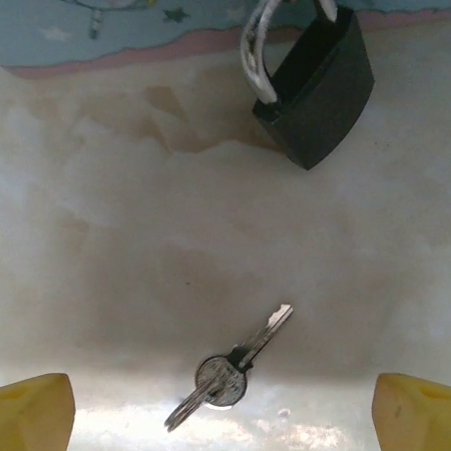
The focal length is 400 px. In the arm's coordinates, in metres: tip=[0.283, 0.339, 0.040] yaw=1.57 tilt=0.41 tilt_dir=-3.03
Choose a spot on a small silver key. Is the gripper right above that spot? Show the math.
Small silver key: at (219, 376)
Spot straight below the gripper: (228, 353)
Gap right in the image ≈ -0.002 m
Gap up in the image ≈ -0.007 m
Image right, in the arm's axes = (cos(yaw), sin(yaw)) = (cos(1.57), sin(1.57)) = (0.001, 1.000)
Image up, in the arm's axes = (-sin(yaw), cos(yaw)) = (-1.000, 0.001)
Move = gap right × image right + gap up × image up = -0.002 × (0.001, 1.000) + (-0.007) × (-1.000, 0.001) = (0.007, -0.002) m
Target = tip + move = (0.283, 0.339) + (0.007, -0.002) = (0.290, 0.337) m
Length of the move = √(0.007² + (-0.002)²) = 0.007 m
Lined up (within 0.02 m)? 0.007 < 0.02, so yes
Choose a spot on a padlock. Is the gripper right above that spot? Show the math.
Padlock: at (314, 99)
Spot straight below the gripper: (228, 353)
Gap right in the image ≈ 0.021 m
Gap up in the image ≈ 0.070 m
Image right, in the arm's axes = (cos(yaw), sin(yaw)) = (cos(1.57), sin(1.57)) = (0.001, 1.000)
Image up, in the arm's axes = (-sin(yaw), cos(yaw)) = (-1.000, 0.001)
Move = gap right × image right + gap up × image up = 0.021 × (0.001, 1.000) + 0.070 × (-1.000, 0.001) = (-0.070, 0.021) m
Target = tip + move = (0.283, 0.339) + (-0.070, 0.021) = (0.213, 0.360) m
Length of the move = √((-0.070)² + 0.021²) = 0.073 m
Lined up (within 0.02 m)? 0.073 ≥ 0.02, so no
